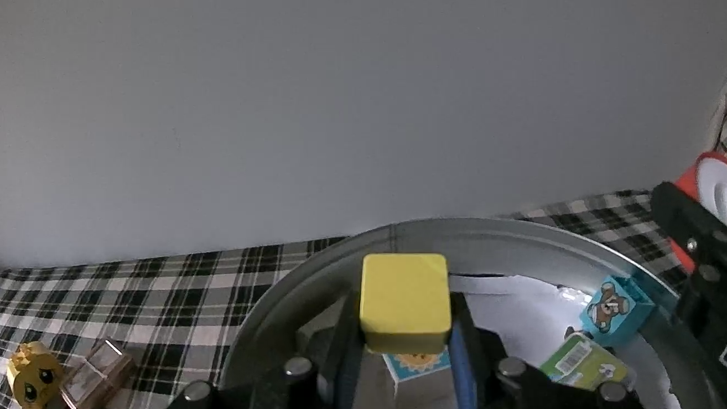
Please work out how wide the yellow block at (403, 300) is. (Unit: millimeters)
Around 28 mm across.

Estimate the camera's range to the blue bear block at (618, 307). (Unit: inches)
Its depth is about 7.0 in.

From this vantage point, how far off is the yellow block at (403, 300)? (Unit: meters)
0.106 m, roughly.

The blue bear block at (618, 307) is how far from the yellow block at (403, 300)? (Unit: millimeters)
Straight line: 157 mm.

